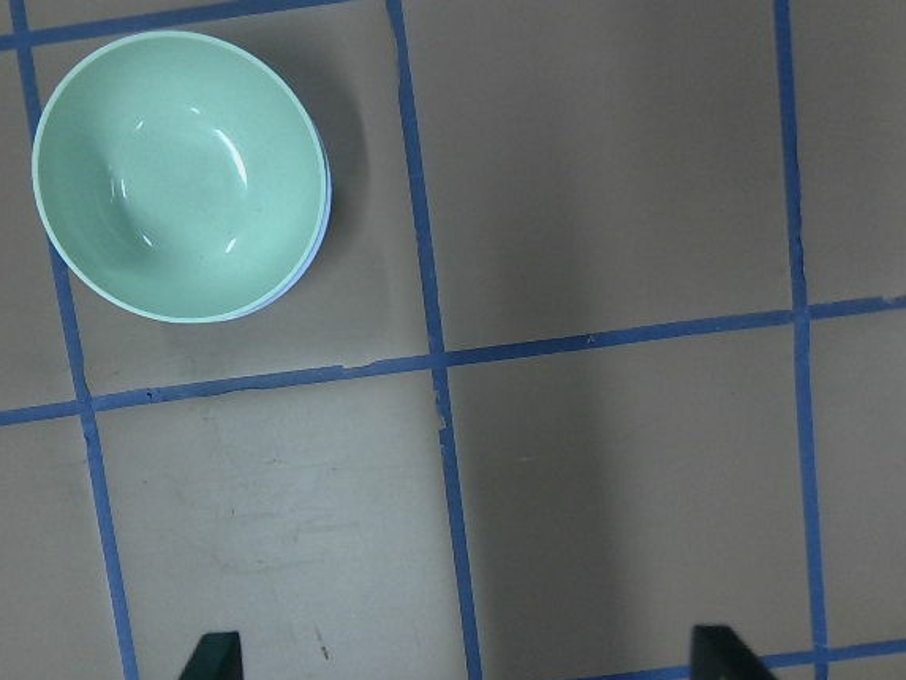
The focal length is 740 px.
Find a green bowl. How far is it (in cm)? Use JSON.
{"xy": [181, 173], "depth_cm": 46.6}
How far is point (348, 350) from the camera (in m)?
0.50
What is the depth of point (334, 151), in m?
0.48
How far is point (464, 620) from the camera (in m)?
0.52
